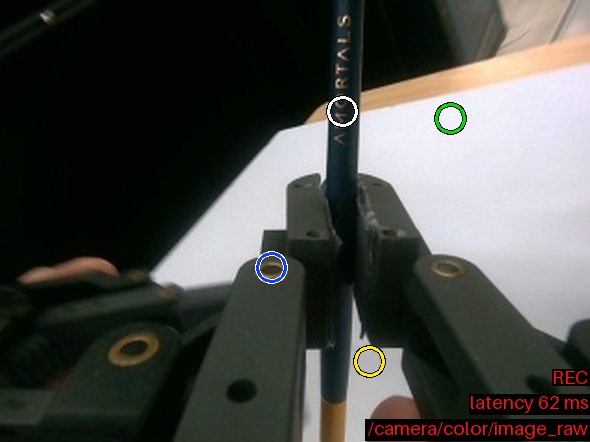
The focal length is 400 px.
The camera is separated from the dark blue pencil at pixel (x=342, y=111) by 9.7 cm.
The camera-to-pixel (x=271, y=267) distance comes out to 7.6 cm.
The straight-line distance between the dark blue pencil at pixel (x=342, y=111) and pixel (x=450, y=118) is 31.4 cm.
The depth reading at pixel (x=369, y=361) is 23.2 cm.
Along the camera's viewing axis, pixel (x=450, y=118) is 37.2 cm out.
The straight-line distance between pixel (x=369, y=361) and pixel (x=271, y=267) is 17.9 cm.
